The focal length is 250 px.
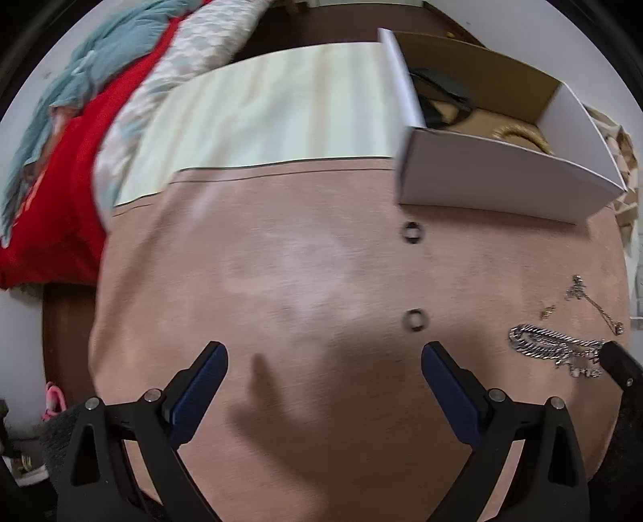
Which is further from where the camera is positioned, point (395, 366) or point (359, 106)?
point (359, 106)

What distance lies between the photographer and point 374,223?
5.90 inches

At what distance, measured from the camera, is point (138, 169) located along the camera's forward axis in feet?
0.659

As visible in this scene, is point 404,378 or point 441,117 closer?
point 404,378

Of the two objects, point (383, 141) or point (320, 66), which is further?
point (320, 66)

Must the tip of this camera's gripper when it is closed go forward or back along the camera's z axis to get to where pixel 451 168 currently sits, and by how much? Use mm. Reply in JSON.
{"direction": "back", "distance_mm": 28}

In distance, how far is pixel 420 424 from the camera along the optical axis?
119 millimetres

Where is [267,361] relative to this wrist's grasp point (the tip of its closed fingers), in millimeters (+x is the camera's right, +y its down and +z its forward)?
(-34, 19, 10)

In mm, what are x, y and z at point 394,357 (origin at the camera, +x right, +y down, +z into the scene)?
(40, 49, 131)

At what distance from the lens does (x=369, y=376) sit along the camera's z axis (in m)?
0.131

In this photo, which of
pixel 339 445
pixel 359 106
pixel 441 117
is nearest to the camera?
pixel 339 445

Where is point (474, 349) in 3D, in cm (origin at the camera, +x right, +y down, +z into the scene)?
(9.2, 4.7, 12.5)

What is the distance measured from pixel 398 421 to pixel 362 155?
0.585 ft

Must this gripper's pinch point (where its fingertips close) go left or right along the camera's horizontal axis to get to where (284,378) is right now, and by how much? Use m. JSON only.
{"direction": "left", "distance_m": 0.023}

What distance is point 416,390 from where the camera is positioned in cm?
12.5

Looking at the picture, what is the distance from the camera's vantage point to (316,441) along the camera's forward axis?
126mm

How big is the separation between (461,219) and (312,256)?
101 mm

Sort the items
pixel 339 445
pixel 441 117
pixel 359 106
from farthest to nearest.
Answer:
pixel 359 106 > pixel 441 117 > pixel 339 445

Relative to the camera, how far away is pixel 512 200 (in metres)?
0.119

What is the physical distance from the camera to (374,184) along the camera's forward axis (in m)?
0.156

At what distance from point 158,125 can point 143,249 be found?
0.591 feet

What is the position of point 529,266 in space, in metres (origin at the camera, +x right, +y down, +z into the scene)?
(0.144, -0.004, 0.128)

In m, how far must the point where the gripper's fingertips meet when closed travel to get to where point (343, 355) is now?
0.018

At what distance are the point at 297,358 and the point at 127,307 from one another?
6.07 inches

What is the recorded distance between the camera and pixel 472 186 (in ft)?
0.378

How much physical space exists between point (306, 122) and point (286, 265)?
0.122 meters

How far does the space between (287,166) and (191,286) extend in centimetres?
11.1
